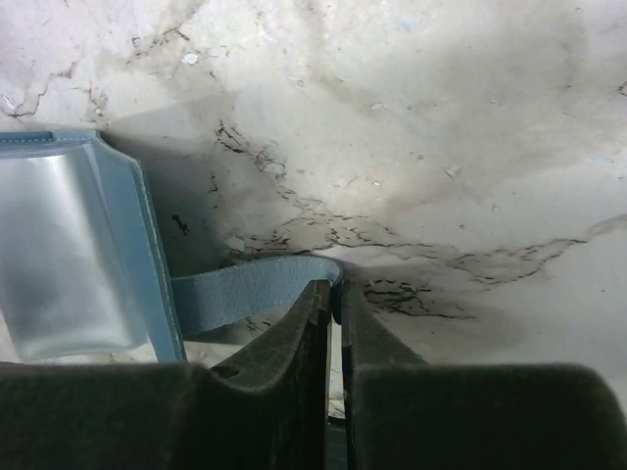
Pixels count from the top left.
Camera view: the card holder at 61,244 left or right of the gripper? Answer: Left
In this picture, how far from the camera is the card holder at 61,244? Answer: 174 millimeters
